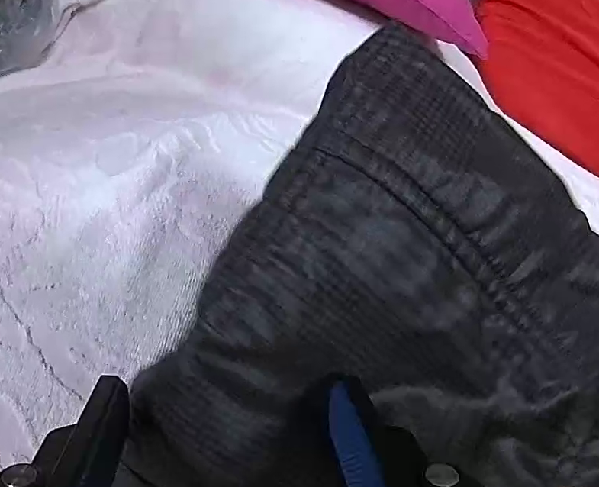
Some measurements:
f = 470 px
Along the viewing direction, how far away is pixel (21, 156), in inches?
10.5
closer one? pixel (172, 26) / pixel (404, 466)
pixel (404, 466)
Need depth of pixel (193, 1) from the camera. I need it in inches.
16.2
Which is nearer to the camera, would you say: pixel (50, 369) or pixel (22, 101)?
pixel (50, 369)
Distance between pixel (22, 101) and pixel (21, 156) please
I need it in inches.
3.5
